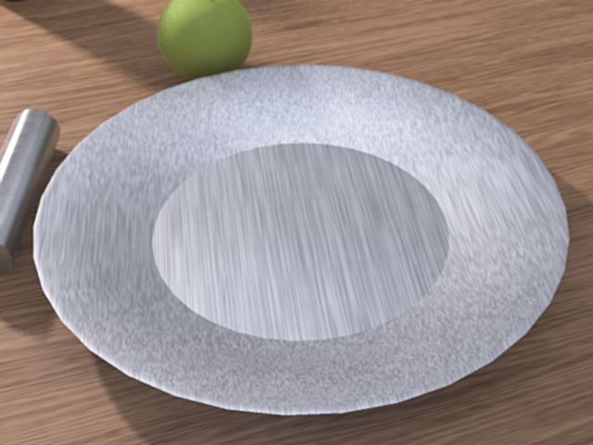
From the camera, how far is the point at x=412, y=129? I need it in centimeters. Answer: 54.1 centimeters.
What is the direct line distance between the point at x=463, y=221 and the plate at x=300, y=239? I need it in centimeters. Answer: 8.6 centimeters.
checking depth order, the point at x=463, y=221 or the point at x=260, y=399 nearer the camera? Answer: The point at x=260, y=399.
Find the depth of the plate at x=300, y=239. I need it in centimeters. Answer: 48.2 centimeters.
Is the point at x=68, y=76 set back farther from the camera than the point at x=127, y=240? (Y/N) Answer: Y.
Tell me how far into the scene the point at x=532, y=169 sits, measured from the camera. I need it in centimeters. Answer: 49.6 centimeters.
how far away is the point at x=510, y=238 from the camera in this shot
I need it in centimeters. Answer: 46.6 centimeters.
